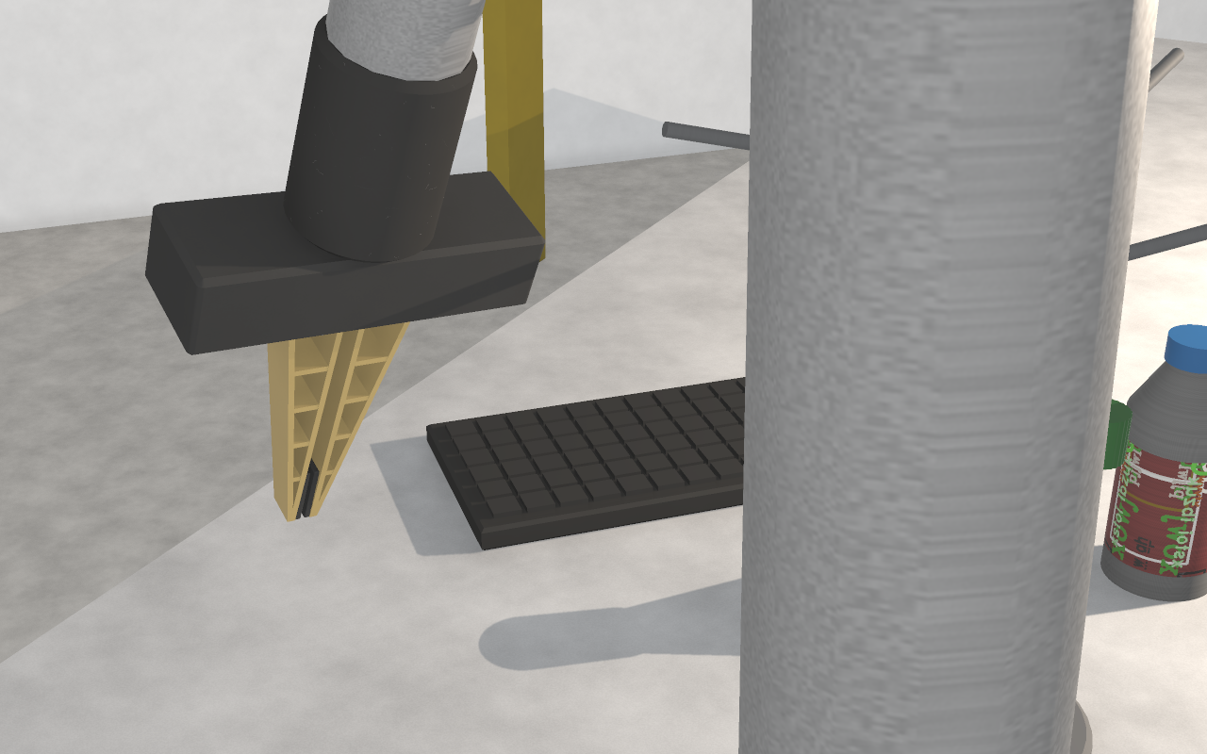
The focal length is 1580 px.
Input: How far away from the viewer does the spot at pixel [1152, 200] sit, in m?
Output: 1.362 m.
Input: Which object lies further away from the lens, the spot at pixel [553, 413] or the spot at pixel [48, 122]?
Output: The spot at pixel [48, 122].
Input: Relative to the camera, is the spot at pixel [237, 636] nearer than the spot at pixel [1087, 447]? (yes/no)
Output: No.
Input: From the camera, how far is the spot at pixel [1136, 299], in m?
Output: 1.167 m.
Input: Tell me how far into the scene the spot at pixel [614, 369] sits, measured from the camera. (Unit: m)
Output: 1.057 m.
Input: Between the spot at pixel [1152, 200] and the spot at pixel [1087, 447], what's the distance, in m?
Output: 1.237 m.
